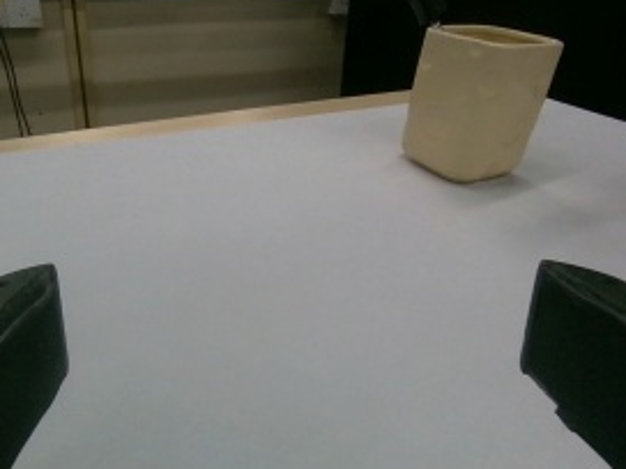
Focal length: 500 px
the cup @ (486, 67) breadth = 9.7 centimetres
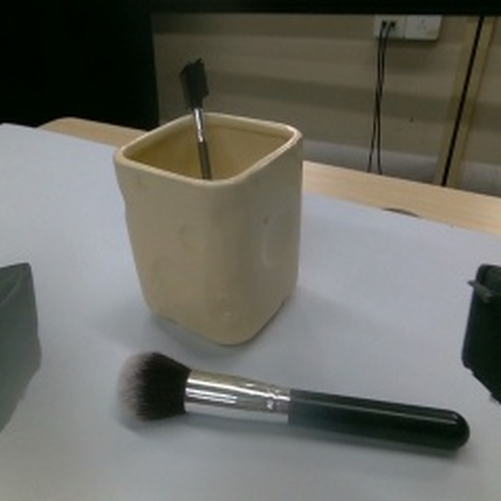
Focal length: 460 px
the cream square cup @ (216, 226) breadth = 9.6 centimetres
